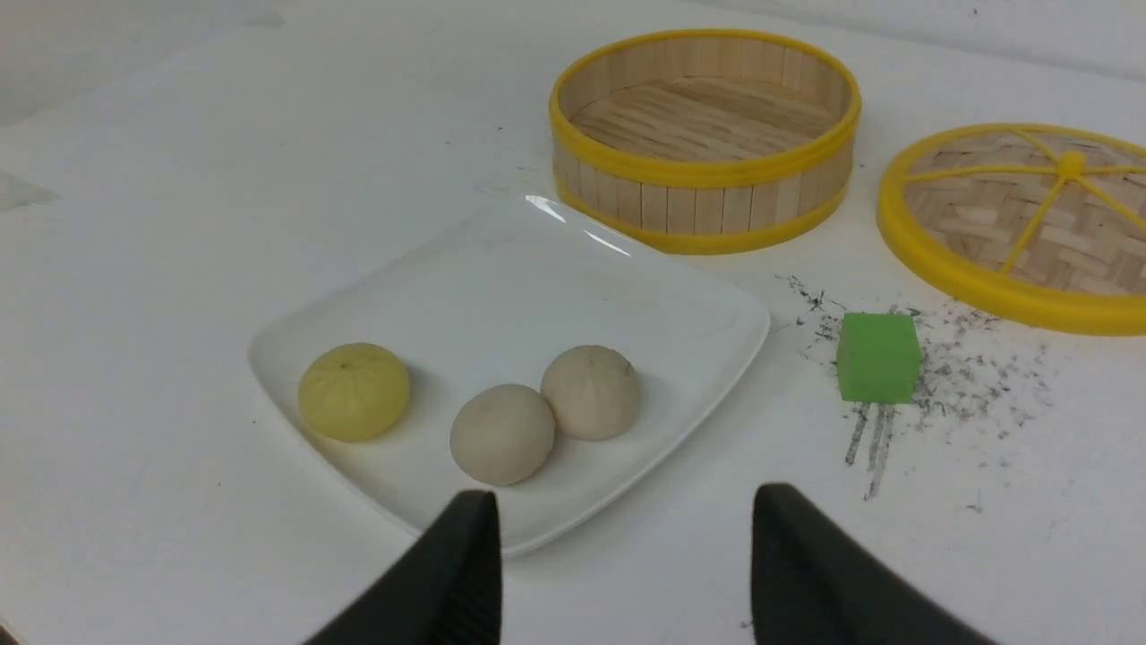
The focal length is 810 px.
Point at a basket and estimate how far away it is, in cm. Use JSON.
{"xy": [705, 115], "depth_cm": 63.9}
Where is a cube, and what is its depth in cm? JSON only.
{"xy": [877, 352], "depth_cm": 42.0}
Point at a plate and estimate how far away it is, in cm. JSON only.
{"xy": [531, 283], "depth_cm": 52.9}
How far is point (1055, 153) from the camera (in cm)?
54.0
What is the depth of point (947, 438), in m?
0.415
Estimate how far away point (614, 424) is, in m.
0.407
